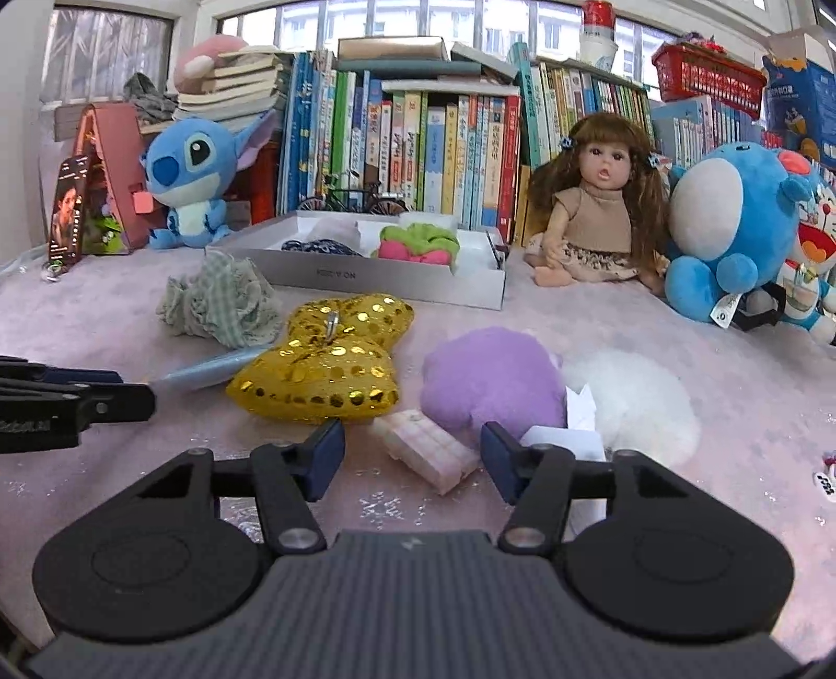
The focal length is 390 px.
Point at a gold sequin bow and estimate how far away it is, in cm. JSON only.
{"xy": [324, 366], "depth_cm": 16.7}
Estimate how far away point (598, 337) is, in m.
0.299
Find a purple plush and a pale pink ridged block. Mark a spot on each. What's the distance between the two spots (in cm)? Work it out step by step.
Purple plush: pixel (491, 387), depth ~ 18.3 cm
Pale pink ridged block: pixel (429, 455), depth ~ 15.3 cm
Difference in the image plane ~ 3.9 cm
Depth difference = 18.3 - 15.3 = 3.0 cm
Straight-line distance = sqrt(difference in the image plane**2 + depth difference**2) = sqrt(3.9**2 + 3.0**2) = 4.9 cm
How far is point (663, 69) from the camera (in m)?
0.467
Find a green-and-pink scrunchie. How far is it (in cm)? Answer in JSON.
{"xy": [418, 243], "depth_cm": 33.6}
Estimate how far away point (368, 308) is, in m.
0.226
